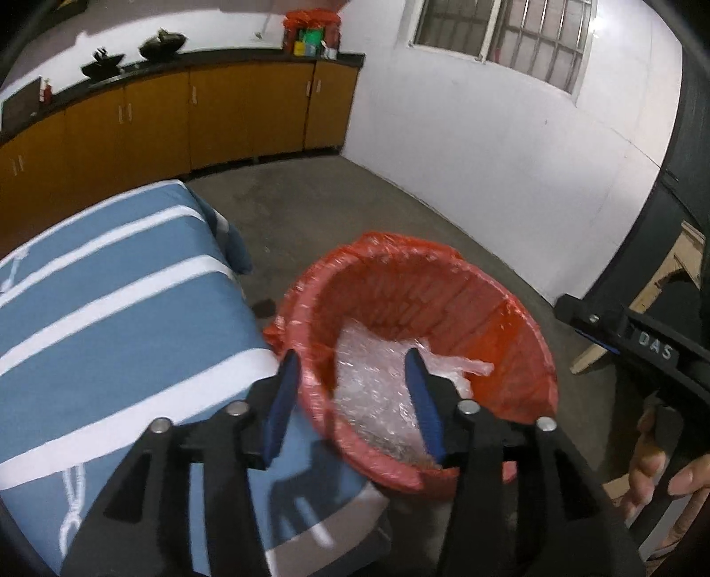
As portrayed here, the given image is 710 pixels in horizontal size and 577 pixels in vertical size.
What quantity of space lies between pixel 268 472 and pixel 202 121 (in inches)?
65.25

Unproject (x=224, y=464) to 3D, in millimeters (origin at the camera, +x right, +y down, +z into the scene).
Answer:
(-31, 42, 51)

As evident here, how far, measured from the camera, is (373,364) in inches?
11.06

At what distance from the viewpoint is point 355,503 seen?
127 mm

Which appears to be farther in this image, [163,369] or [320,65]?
[320,65]

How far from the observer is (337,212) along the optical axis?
4.347ft

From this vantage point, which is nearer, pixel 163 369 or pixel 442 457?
pixel 442 457

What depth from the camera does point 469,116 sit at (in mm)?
1114

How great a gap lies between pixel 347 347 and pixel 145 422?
8.29 inches

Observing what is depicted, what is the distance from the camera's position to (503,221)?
4.003 ft

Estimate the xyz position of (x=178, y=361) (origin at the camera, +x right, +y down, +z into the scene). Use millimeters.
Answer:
(-131, 53, 168)

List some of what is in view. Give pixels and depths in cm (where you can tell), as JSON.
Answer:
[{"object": "wooden board", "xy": [648, 294]}, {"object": "black counter", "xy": [222, 56]}, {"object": "red plastic bag", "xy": [466, 301], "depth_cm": 34.3}]

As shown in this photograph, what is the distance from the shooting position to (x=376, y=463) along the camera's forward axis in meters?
0.14

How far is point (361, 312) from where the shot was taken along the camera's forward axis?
34.2 centimetres

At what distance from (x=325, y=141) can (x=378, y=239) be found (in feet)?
5.90

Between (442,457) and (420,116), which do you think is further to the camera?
(420,116)

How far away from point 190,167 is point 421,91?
4.690ft

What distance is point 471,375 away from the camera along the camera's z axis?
32.6cm
